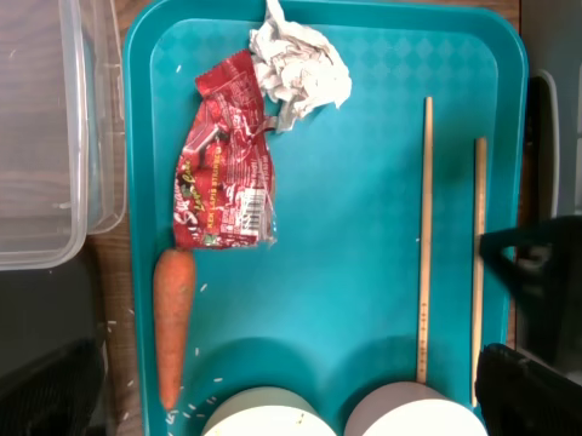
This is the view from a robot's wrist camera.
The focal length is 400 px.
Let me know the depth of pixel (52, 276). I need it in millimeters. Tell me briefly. Pixel (52, 276) has a depth from the camera of 279 millimeters.
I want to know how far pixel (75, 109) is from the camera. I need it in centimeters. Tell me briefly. Pixel (75, 109) lies at roughly 18.5 centimeters from the camera.
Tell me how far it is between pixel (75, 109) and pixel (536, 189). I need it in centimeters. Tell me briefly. The real-world distance between pixel (75, 109) and pixel (536, 189) is approximately 34.8 centimeters.
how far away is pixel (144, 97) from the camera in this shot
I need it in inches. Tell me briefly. From the lens, pixel (144, 97) is about 11.0 inches away.
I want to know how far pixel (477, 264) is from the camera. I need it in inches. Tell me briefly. From where the picture was taken, pixel (477, 264) is about 13.3 inches away.
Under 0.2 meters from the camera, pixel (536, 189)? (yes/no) No.
